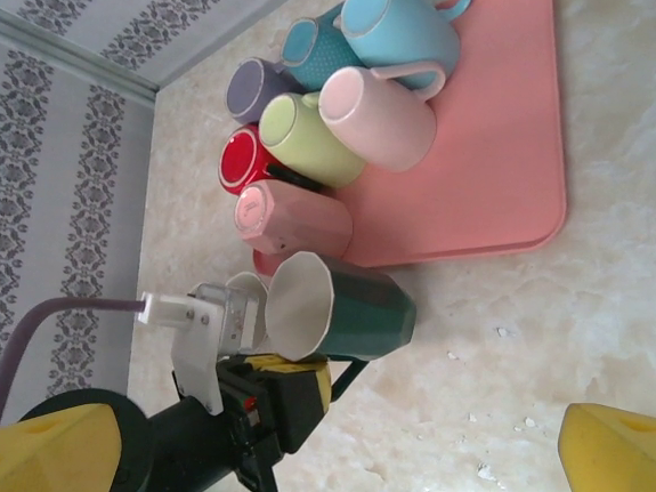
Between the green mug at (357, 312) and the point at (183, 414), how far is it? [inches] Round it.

The distance is about 6 in.

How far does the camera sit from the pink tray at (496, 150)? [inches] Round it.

It's about 16 in away.

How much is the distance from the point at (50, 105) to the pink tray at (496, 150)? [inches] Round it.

Just about 31 in.

